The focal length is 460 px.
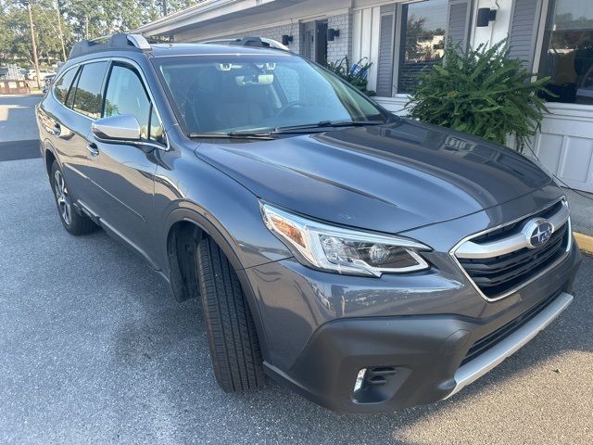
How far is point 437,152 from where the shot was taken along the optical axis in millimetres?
2482

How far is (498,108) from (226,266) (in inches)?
156

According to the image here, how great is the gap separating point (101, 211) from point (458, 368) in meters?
2.90

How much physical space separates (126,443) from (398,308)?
143 cm

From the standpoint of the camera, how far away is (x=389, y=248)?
1.79 m

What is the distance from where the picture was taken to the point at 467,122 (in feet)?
17.5

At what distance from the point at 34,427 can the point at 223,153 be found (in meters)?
1.63

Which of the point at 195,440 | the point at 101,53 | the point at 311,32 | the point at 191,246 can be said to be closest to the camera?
the point at 195,440

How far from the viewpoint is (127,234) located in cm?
326

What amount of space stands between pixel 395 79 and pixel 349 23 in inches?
61.4

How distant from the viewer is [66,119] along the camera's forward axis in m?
4.11

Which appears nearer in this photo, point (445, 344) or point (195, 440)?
point (445, 344)

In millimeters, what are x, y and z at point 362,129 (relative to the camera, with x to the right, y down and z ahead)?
(418, -587, 2930)

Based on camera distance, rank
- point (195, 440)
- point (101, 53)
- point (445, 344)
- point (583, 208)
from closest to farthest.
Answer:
point (445, 344) → point (195, 440) → point (101, 53) → point (583, 208)

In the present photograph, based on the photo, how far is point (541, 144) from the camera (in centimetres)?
597

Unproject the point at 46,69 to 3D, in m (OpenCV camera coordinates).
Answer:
(-31.51, -19.35, 58.66)

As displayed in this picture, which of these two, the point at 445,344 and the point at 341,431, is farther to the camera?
the point at 341,431

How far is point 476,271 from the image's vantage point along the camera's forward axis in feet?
6.00

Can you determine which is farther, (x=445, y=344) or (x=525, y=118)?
(x=525, y=118)

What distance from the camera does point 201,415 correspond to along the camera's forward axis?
2.32 metres

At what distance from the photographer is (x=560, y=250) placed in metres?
2.32

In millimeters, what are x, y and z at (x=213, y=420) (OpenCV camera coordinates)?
(-408, 974, 2289)

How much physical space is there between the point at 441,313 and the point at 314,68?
253cm
